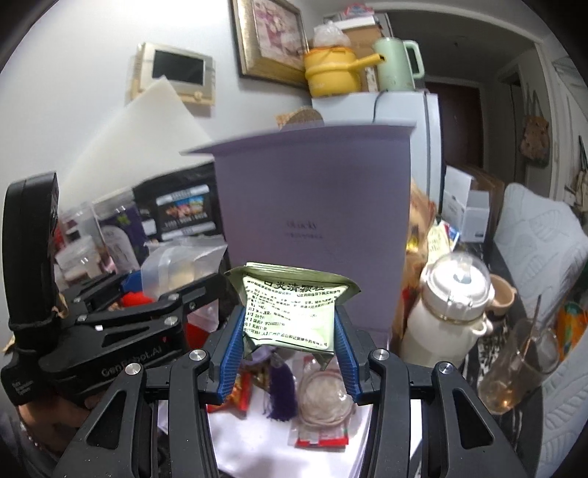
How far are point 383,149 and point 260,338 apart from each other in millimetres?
181

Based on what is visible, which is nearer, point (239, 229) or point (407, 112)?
point (239, 229)

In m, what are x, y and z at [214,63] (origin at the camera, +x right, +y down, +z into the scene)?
(-0.201, -0.502, 0.428)

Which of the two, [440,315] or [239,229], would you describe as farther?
[239,229]

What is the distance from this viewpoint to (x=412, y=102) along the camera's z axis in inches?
23.60

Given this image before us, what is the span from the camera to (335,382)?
23.7cm

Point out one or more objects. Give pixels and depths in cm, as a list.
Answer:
- green sachet (290, 305): 11.6 cm

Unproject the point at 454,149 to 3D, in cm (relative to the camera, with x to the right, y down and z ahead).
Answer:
(252.6, -154.3, 251.6)

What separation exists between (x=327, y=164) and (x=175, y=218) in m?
0.23

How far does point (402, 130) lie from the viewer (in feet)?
0.47

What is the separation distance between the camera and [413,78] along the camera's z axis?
1.898ft

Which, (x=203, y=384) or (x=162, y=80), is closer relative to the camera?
(x=203, y=384)

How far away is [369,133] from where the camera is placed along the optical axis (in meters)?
0.17

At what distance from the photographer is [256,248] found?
280 mm

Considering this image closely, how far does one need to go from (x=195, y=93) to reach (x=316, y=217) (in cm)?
46.9

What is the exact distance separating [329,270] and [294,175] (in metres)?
0.11

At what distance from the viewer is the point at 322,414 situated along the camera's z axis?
20.2cm

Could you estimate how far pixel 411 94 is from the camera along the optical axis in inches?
23.06
